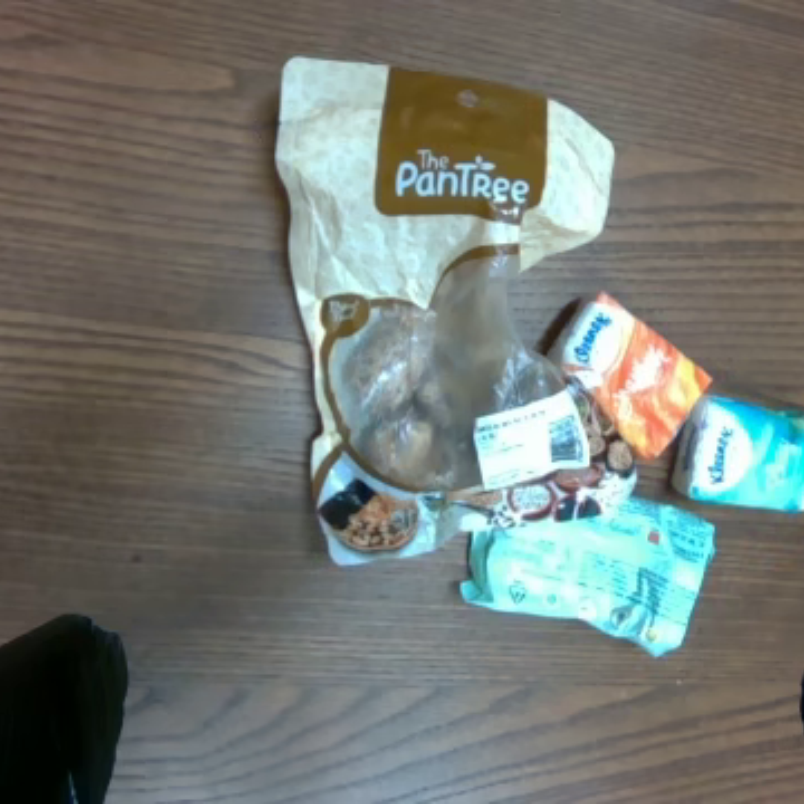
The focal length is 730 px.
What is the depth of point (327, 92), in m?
0.296
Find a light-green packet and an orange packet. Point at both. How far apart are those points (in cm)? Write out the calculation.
Light-green packet: at (604, 570), depth ≈ 34.5 cm
Orange packet: at (619, 358), depth ≈ 34.7 cm
Offset in the image plane ≈ 10.1 cm
Depth offset = 34.7 - 34.5 = 0.2 cm
Straight-line distance = √(offset in the image plane² + depth offset²) = √(10.1² + 0.2²) = 10.1 cm
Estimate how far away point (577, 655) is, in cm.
37.2
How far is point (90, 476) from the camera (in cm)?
31.6
